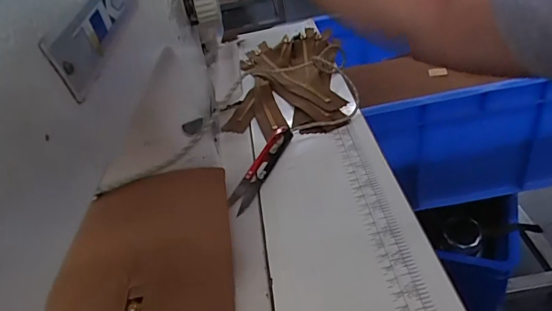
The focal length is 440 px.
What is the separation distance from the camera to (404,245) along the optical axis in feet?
0.987

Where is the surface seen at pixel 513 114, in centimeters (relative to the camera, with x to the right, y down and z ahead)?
(31.2, -5.3, 57.7)

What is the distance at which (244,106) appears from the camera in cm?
47.0

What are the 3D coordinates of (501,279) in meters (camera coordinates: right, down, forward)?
(0.386, 0.213, 0.753)

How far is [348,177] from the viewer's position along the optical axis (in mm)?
363

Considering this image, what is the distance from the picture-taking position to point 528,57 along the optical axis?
319 millimetres

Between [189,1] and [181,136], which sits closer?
[181,136]

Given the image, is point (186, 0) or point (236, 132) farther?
point (236, 132)

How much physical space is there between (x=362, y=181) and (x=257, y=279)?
0.390 ft

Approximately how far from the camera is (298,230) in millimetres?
325

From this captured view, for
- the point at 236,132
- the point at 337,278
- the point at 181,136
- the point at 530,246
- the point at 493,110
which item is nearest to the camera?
the point at 337,278

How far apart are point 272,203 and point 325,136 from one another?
9.4 centimetres

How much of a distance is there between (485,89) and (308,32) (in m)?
0.235

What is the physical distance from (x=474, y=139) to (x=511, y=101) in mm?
67

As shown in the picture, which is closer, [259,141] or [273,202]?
[273,202]

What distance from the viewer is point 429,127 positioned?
57.3 cm

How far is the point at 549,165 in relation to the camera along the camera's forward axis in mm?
633

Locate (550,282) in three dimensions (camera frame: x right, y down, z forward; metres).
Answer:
(0.566, 0.261, 0.905)

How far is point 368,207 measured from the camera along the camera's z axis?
334 mm

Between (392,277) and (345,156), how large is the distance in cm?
12.8

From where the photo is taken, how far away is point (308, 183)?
369mm

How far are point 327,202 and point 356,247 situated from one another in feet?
0.165

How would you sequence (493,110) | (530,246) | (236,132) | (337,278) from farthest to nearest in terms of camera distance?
(530,246) → (493,110) → (236,132) → (337,278)
